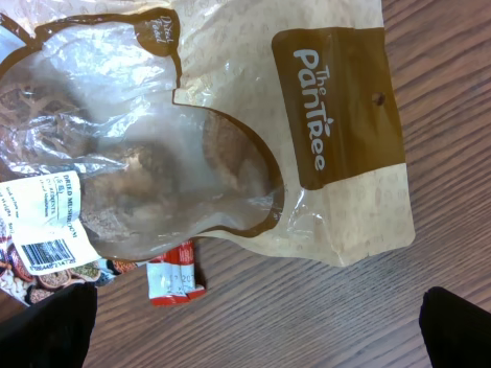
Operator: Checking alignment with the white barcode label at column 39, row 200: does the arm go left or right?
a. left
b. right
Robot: a
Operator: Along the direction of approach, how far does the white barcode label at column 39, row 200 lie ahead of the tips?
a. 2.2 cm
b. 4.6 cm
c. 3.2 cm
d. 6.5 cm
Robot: d
